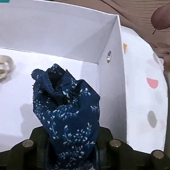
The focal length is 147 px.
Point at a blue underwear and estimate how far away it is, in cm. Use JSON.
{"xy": [69, 114], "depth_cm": 8.5}
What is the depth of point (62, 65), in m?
0.273
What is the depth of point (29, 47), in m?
0.272
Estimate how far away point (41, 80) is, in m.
0.103
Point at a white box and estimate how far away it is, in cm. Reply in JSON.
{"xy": [115, 69], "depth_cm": 16.9}
